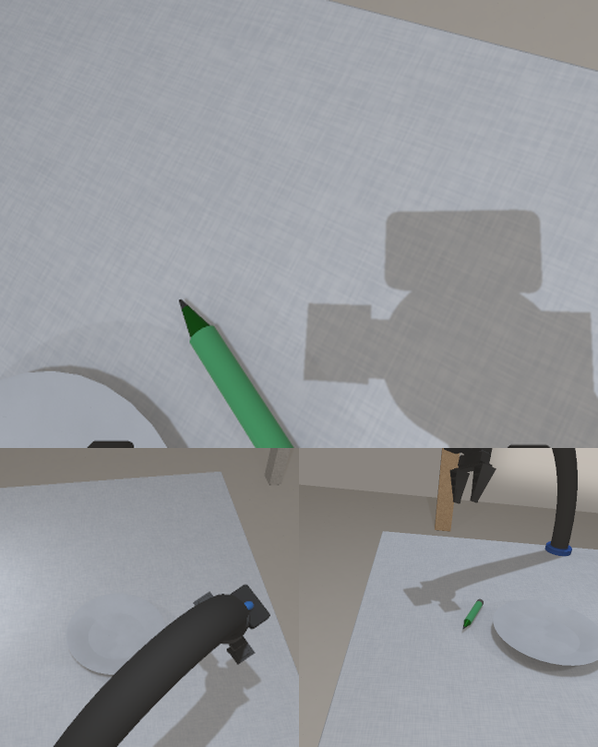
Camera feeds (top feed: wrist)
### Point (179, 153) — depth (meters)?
Approx. 0.430 m

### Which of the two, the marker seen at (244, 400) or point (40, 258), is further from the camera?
Point (40, 258)

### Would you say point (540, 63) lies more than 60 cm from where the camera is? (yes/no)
No

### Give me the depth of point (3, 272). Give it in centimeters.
Approx. 45.6 cm

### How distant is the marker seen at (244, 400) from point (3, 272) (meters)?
Approx. 0.234 m

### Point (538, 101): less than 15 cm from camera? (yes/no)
No

